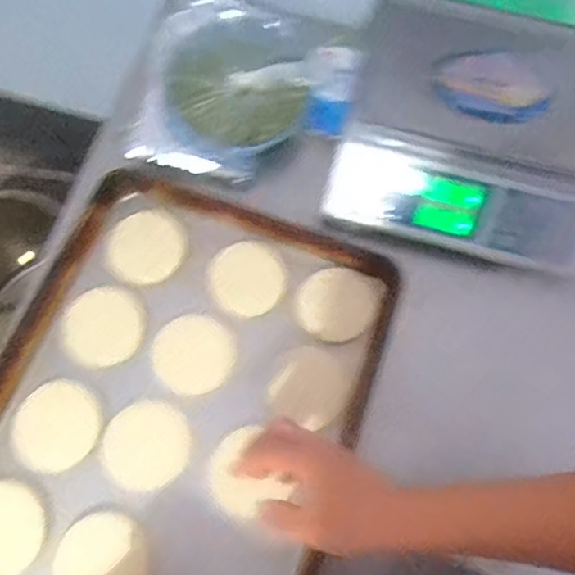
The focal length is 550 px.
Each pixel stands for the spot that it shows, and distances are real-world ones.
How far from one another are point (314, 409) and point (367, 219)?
0.252 m

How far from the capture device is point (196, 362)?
644 millimetres

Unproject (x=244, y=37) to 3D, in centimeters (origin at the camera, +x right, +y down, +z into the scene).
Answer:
(-6.0, -34.7, 75.8)

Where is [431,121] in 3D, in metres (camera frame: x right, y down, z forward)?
(0.178, -0.206, 0.678)

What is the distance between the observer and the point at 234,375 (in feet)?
2.086

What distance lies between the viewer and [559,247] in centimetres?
68.1

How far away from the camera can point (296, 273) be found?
674mm

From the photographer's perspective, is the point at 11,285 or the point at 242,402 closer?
the point at 242,402

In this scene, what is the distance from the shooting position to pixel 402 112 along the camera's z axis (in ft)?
2.260

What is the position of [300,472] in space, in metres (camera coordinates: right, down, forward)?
(0.010, 0.152, 0.449)

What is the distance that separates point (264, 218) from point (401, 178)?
7.10 inches

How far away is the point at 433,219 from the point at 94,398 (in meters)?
0.462

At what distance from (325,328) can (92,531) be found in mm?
349

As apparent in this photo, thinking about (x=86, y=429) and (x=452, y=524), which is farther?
(x=86, y=429)

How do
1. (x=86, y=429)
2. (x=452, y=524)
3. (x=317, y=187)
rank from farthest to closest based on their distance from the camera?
1. (x=317, y=187)
2. (x=86, y=429)
3. (x=452, y=524)

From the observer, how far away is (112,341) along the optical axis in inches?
25.57

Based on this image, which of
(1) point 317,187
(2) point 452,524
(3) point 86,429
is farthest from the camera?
(1) point 317,187

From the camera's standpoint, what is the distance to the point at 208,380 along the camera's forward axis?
63.7cm

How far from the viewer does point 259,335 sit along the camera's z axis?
65.6 cm

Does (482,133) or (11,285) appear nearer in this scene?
(482,133)

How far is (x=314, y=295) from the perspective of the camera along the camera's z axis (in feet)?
2.202

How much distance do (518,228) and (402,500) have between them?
40.6 centimetres

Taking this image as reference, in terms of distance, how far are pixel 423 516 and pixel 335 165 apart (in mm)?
443
